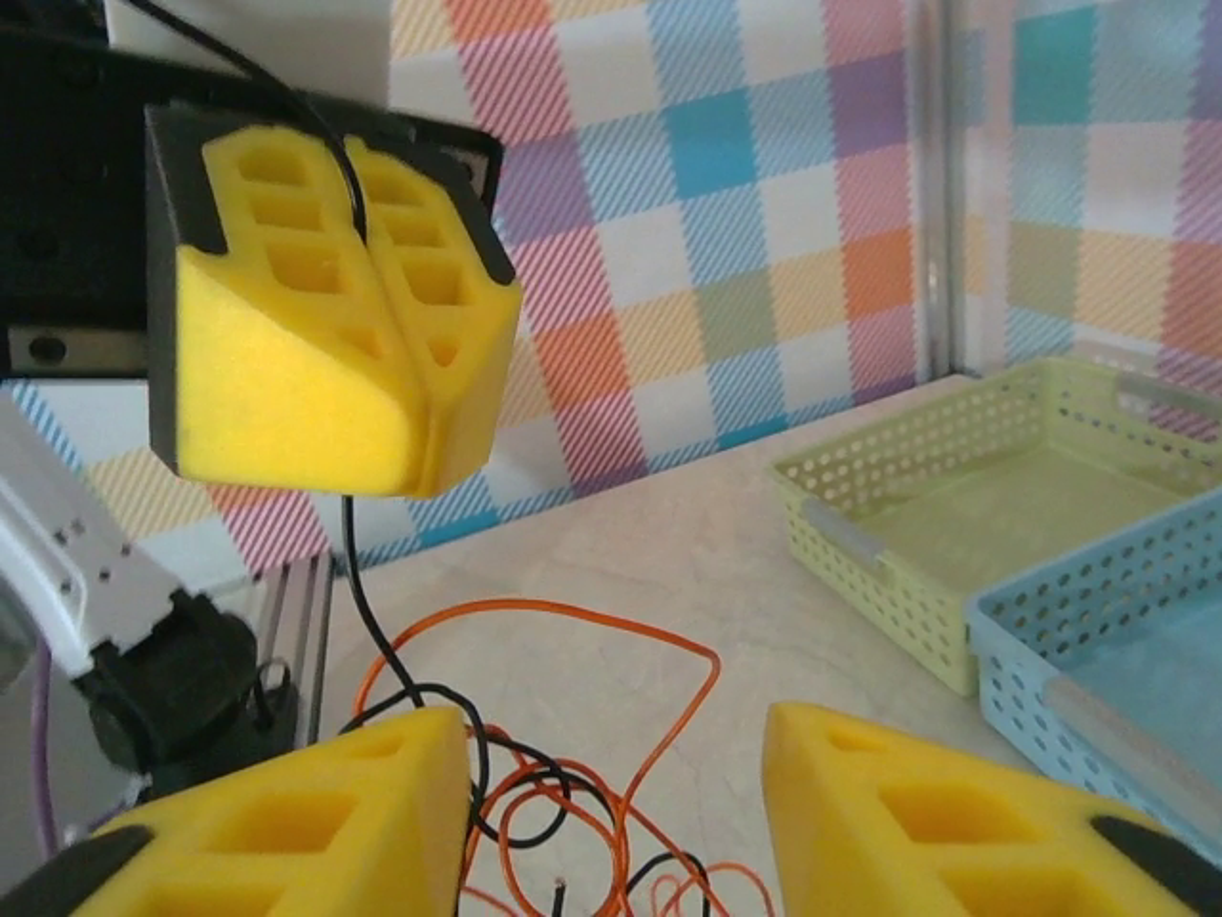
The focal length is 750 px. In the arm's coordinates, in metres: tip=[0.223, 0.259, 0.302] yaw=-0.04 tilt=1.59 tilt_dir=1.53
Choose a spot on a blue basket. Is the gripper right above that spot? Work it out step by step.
Blue basket: at (1096, 606)
Where the gripper would land: below the picture
Error right in the picture ≈ 0.240 m
Error up in the picture ≈ 0.281 m
Picture right, in the arm's axes = (cos(yaw), sin(yaw)) = (cos(-0.04), sin(-0.04)) = (0.999, -0.040)
Picture up, in the arm's axes = (-sin(yaw), cos(yaw)) = (0.040, 0.999)
Move = error right × picture right + error up × picture up = 0.240 × (0.999, -0.040) + 0.281 × (0.040, 0.999) = (0.251, 0.271) m
Target = tip + move = (0.223, 0.259) + (0.251, 0.271) = (0.474, 0.530) m
Distance to move = √(0.251² + 0.271²) = 0.369 m
Lined up (within 0.02 m)? 0.369 ≥ 0.02, so no
